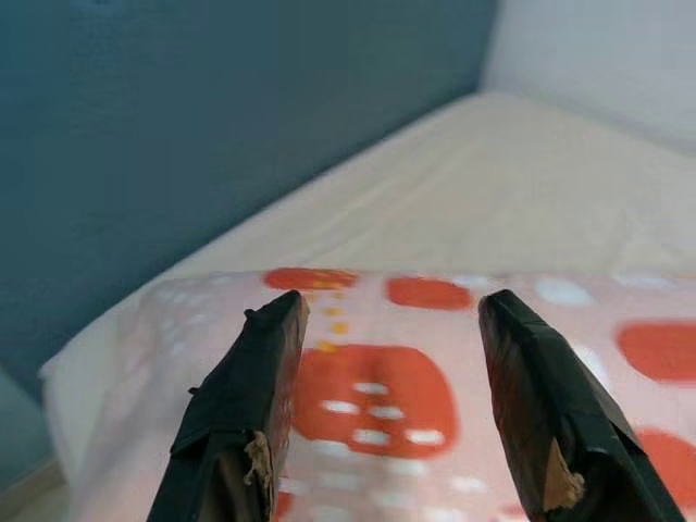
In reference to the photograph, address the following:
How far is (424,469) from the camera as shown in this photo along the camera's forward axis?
0.639ft

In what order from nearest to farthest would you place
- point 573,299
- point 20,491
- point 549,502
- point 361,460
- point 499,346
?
point 549,502 → point 499,346 → point 361,460 → point 573,299 → point 20,491

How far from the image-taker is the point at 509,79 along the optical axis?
869 mm

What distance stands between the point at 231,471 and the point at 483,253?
517 mm

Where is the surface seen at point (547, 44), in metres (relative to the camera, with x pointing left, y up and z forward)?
(-0.380, 0.397, 0.821)

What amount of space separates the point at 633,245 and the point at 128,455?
619 millimetres

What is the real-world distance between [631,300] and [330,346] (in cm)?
19.5

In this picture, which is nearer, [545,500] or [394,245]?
[545,500]

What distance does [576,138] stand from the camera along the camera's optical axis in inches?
31.82

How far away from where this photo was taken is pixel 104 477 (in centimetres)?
22.6

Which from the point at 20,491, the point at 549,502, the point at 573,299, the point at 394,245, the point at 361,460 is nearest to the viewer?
the point at 549,502

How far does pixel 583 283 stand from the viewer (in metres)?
0.305

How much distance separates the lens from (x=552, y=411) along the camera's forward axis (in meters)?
0.068

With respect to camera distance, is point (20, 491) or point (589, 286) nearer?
point (589, 286)

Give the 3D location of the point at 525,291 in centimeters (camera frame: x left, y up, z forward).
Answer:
(-12.1, -2.5, 29.5)

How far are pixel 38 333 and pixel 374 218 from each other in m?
0.416

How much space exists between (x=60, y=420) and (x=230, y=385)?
1.395 ft

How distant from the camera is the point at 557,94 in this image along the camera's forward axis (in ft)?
2.755

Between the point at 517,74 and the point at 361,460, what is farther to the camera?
the point at 517,74

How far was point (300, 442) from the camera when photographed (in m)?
0.212

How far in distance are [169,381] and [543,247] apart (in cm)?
47.7

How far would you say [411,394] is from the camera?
219 mm

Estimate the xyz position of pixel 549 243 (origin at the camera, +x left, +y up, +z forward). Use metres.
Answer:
(-0.265, 0.015, 0.569)
